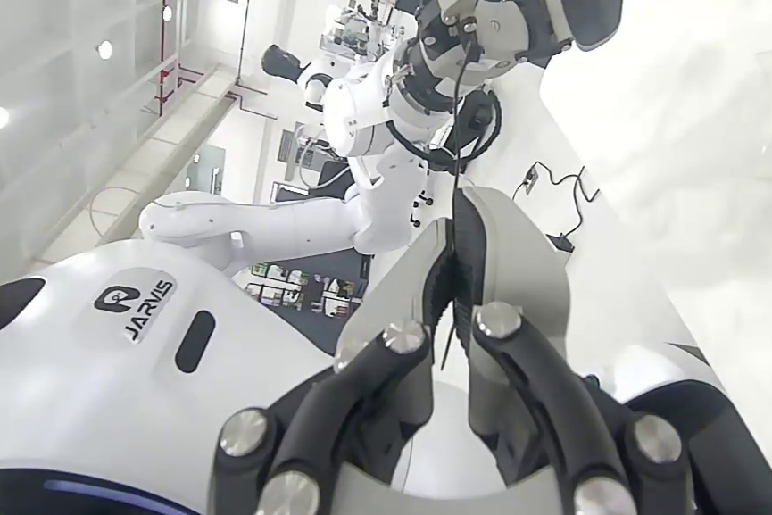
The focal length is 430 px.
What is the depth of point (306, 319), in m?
3.444
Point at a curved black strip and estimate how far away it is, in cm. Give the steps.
Position in the image: (203, 323)
Edge pixels: (181, 370), (209, 312)
Apparent size = sqrt((209 - 181)^2 + (370 - 312)^2) = 64 px
Real size: about 6.2 cm
Depth = focal length * real size / apparent size = 430 * 6.2 / 64 = 41.7 cm
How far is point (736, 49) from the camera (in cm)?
40.1
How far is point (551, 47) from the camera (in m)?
0.308
